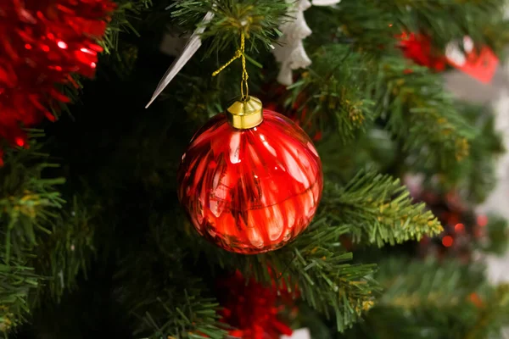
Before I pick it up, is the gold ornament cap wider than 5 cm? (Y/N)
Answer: N
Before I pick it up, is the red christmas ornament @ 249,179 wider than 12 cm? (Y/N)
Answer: N
